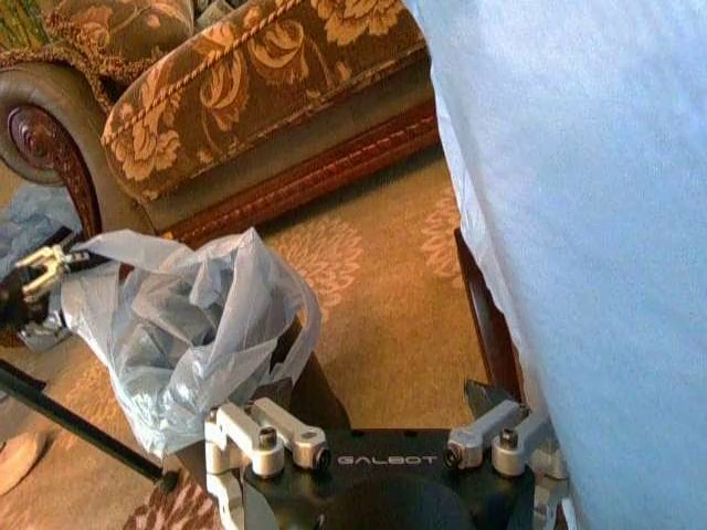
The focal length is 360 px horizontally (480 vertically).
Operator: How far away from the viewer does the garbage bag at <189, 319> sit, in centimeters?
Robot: approx. 53.1 cm
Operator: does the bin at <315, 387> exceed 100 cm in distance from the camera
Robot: nope
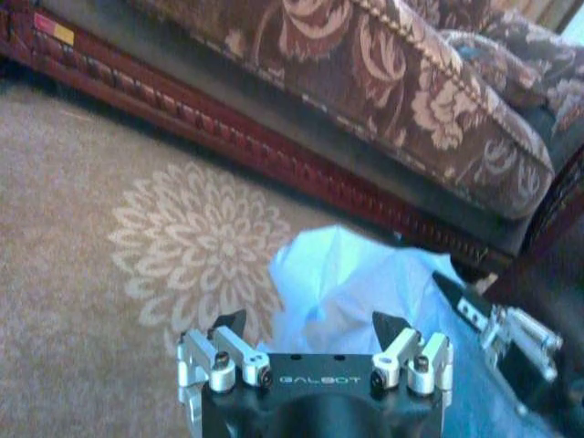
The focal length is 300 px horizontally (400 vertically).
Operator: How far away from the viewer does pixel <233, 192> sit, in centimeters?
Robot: approx. 77.6 cm
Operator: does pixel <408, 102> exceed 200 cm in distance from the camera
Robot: nope
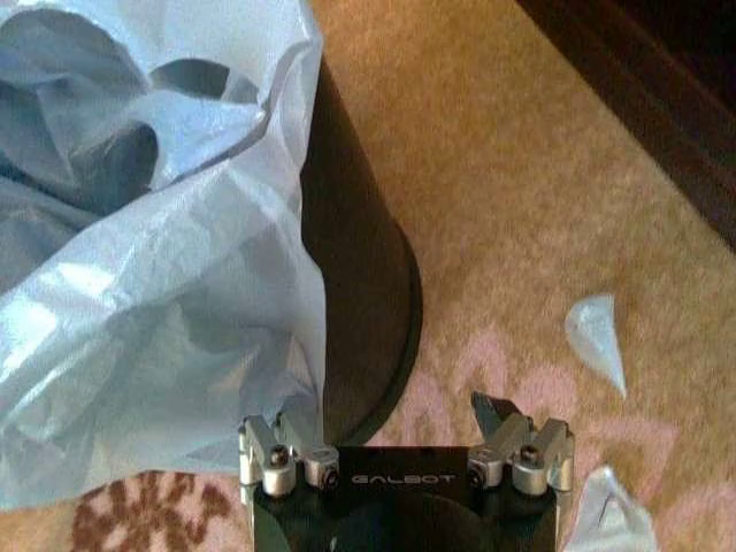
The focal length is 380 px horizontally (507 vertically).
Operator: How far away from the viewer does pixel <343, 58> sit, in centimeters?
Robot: approx. 55.4 cm
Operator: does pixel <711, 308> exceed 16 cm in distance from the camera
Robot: yep
